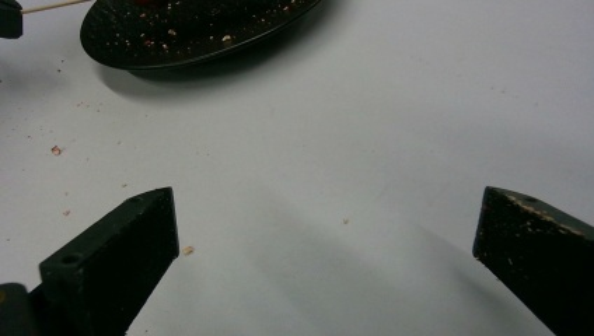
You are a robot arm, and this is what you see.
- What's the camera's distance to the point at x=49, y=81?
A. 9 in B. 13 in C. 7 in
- A
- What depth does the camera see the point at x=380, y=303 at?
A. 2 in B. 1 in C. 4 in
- C
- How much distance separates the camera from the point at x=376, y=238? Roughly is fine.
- 5 in.
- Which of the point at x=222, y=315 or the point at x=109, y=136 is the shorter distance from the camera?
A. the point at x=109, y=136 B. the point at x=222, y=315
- B
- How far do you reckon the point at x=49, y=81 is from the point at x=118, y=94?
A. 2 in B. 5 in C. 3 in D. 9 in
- C
